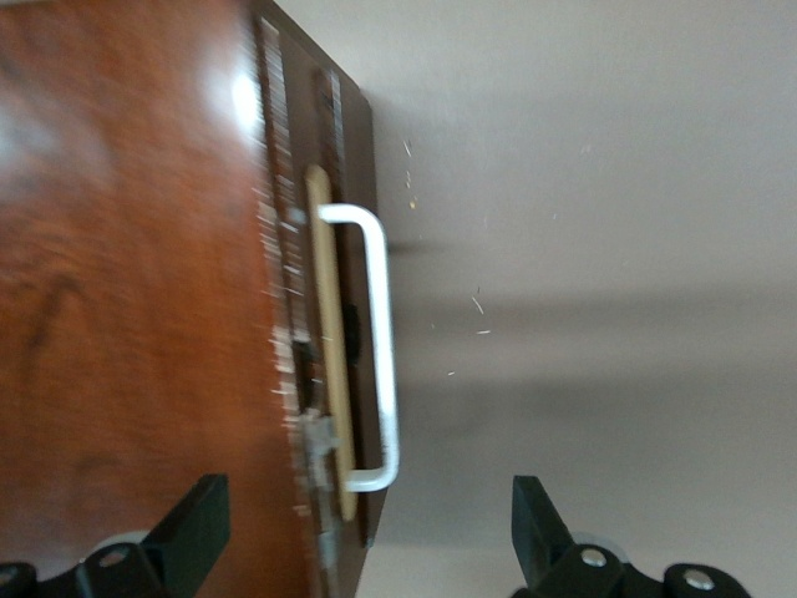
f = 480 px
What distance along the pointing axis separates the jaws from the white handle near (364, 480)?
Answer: About 10.7 cm
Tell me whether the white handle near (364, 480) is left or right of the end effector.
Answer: Left
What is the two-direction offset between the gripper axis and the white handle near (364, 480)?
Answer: 1.2 cm left, then 4.8 cm down
